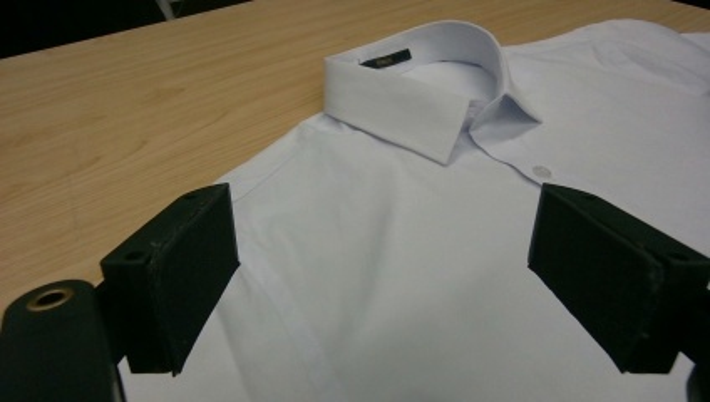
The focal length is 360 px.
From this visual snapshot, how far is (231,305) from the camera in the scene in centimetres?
17.9

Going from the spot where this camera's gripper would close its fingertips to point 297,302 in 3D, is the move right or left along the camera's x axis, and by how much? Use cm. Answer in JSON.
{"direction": "left", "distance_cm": 3.8}

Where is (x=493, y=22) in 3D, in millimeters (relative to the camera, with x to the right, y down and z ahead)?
(157, -203, 411)

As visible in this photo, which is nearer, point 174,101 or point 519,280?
point 519,280

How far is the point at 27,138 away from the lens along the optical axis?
11.18 inches

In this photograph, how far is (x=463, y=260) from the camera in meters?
0.192

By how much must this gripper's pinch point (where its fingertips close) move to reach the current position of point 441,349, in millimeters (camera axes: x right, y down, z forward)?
(29, 58, 48)

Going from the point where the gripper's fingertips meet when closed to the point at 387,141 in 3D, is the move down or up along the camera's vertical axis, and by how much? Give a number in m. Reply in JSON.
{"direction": "up", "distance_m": 0.049}

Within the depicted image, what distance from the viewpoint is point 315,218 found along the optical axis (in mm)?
215

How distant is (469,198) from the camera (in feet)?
0.728

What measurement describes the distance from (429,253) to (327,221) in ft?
0.201

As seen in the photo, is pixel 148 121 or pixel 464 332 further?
pixel 148 121

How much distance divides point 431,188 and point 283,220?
0.093 metres

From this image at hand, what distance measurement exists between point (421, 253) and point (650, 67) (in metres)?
0.299

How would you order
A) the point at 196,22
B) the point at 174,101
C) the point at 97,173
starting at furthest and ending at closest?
the point at 196,22, the point at 174,101, the point at 97,173

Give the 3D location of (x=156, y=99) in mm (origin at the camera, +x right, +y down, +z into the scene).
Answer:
(-174, -89, 317)

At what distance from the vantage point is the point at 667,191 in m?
0.221

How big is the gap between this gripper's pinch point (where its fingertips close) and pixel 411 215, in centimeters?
10.4

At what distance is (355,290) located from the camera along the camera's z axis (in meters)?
0.183

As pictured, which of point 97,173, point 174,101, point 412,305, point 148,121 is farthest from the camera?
point 174,101

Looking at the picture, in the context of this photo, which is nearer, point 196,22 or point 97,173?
point 97,173

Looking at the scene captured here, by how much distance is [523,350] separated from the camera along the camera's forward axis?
0.159 meters

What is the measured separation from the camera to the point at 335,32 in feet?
1.322

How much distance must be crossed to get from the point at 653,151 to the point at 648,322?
243mm

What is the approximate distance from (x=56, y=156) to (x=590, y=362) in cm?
35.6

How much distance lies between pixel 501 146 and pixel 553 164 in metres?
0.035

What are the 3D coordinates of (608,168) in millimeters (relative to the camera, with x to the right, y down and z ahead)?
(166, -22, 236)
